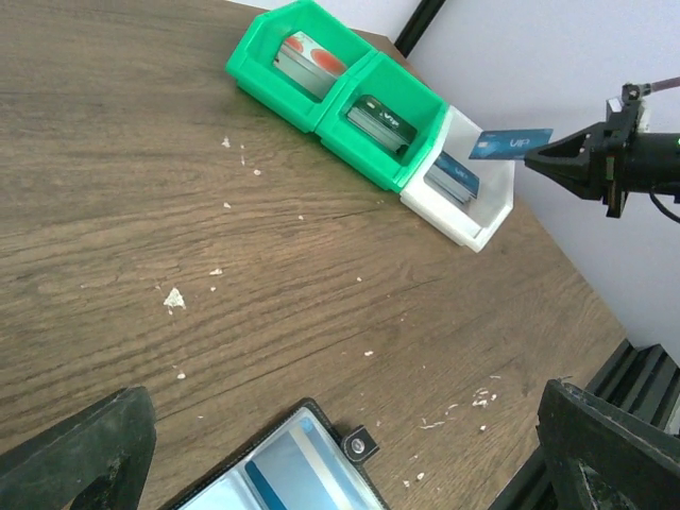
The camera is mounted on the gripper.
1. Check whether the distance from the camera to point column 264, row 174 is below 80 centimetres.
Yep
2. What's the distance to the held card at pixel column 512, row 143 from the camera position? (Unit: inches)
19.3 inches
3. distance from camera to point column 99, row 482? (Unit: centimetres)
8.0 centimetres
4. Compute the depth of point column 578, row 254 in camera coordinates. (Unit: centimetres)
71.5 centimetres
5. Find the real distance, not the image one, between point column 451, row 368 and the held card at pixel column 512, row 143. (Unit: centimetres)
27.4 centimetres
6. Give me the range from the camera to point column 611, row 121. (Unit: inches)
15.3 inches
